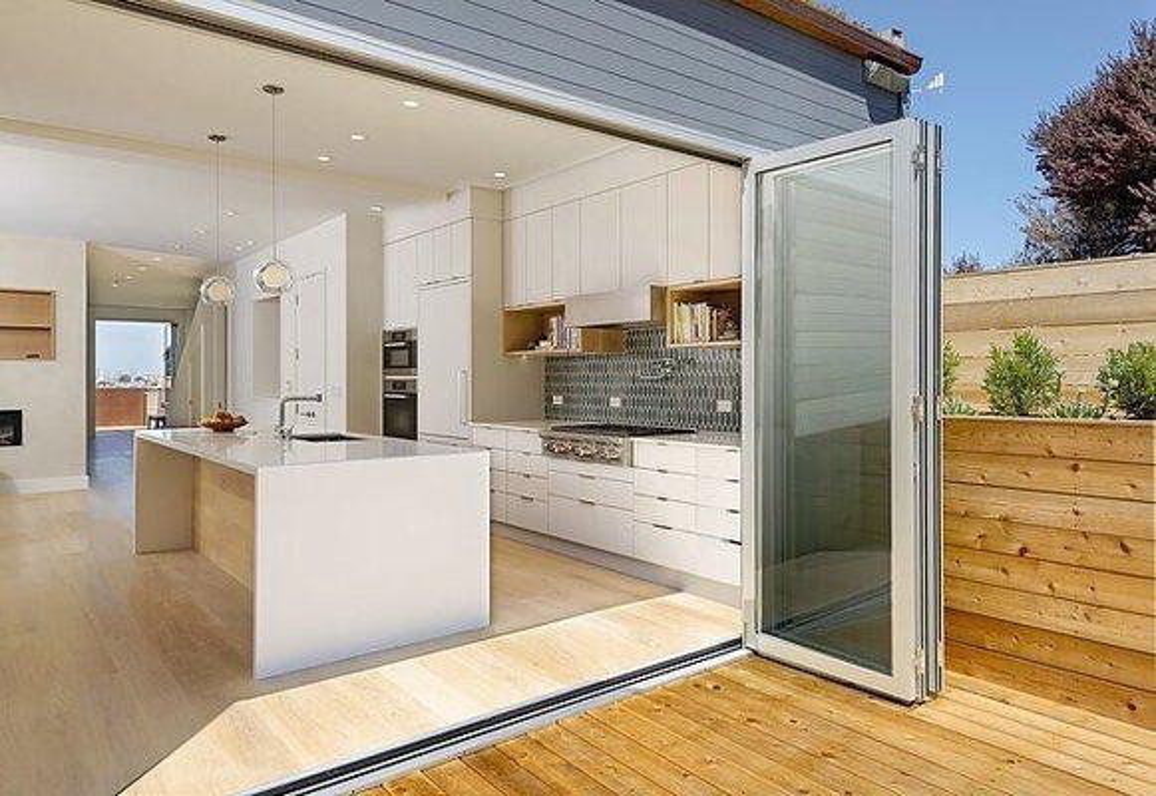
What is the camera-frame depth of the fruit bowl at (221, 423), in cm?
520.3
